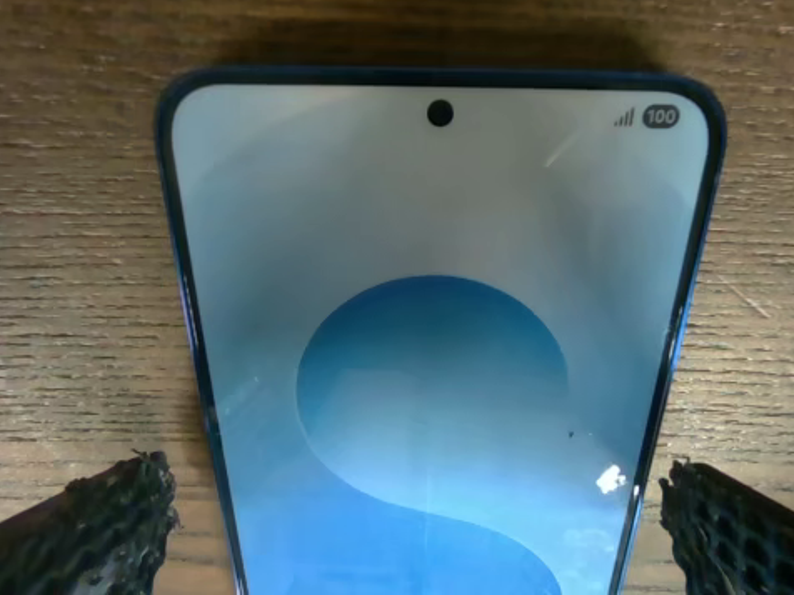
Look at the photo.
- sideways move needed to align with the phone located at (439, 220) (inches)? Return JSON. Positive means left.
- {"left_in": -0.1}
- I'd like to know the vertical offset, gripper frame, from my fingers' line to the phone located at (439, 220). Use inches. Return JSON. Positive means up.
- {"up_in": 1.9}
